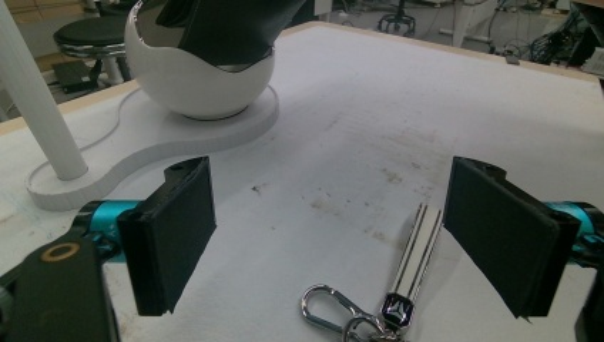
Q1. Checking: how far is the surface at [24, 228] from the surface at [191, 241]?
A1. 19.9 cm.

Q2. I want to know how far the surface at [113, 148] is from the camera.
A2. 26.1 cm.

Q3. Estimate the camera's range to the surface at [191, 241].
A3. 8.6 cm.

Q4. Where along the depth axis is the white bowl at [202, 80], counting from the camera?
A4. 25.2 cm.

Q5. Camera-to-surface at [20, 244] range?
A5. 19.7 cm.

Q6. How far would I have to move to get from the surface at [127, 307] to the white bowl at [202, 80] in a straight line?
A6. 17.1 cm.

